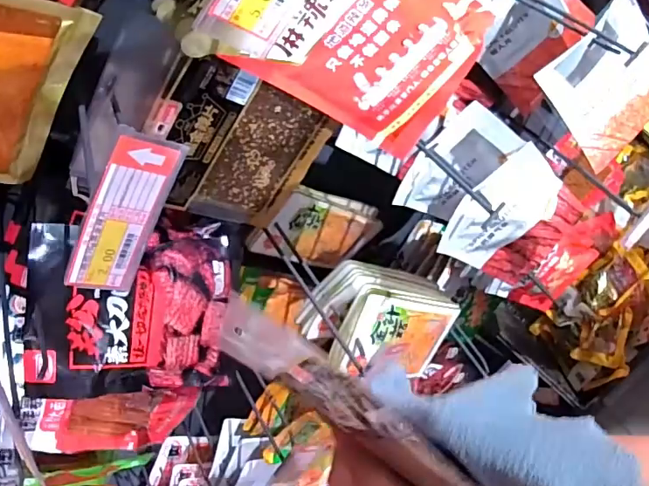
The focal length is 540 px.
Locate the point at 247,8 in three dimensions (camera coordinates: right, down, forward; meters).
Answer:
(-0.040, -0.119, 0.249)

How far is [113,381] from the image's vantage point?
49.7 cm

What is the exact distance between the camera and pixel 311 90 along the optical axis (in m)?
0.45

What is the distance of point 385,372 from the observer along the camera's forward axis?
383 millimetres

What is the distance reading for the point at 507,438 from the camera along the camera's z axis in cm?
26.2

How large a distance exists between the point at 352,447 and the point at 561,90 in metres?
0.42

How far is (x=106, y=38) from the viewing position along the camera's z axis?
0.51m

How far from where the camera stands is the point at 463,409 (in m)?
0.28

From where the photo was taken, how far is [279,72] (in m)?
0.43

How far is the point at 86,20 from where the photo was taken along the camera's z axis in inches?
12.70

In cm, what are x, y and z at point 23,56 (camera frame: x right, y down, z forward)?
(-20.9, -14.1, 31.7)

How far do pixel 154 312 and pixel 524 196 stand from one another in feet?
1.40

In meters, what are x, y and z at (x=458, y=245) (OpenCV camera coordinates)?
(0.152, 0.000, 0.605)

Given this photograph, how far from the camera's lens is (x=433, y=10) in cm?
44.1
